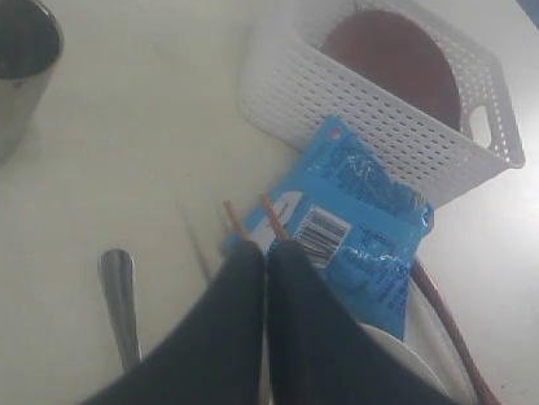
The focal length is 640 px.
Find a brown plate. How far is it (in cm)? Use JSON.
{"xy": [375, 42], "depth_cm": 55.1}
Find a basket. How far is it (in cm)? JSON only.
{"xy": [292, 86], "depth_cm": 44.6}
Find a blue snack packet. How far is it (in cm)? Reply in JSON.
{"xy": [360, 223], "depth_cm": 38.7}
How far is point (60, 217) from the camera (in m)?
0.351
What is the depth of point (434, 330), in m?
0.452
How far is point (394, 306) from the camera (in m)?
0.380
